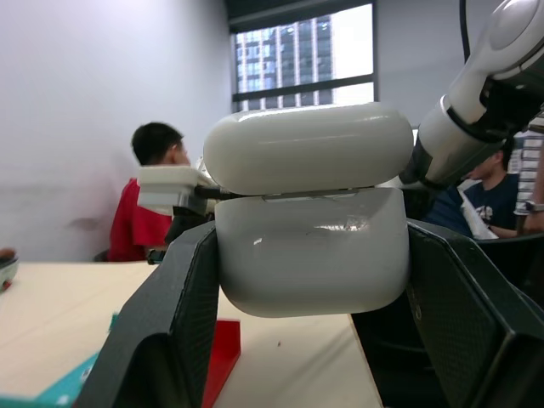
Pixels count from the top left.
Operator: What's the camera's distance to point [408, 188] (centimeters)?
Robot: The camera is 36.7 cm from point [408, 188].
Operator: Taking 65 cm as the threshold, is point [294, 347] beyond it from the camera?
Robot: No.
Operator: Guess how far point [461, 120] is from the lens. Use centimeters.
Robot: Roughly 28.3 cm.
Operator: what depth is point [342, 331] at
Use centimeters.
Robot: Depth: 39.6 cm.
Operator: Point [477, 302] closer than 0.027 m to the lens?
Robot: No.
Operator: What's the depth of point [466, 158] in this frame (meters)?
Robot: About 0.304 m from the camera.
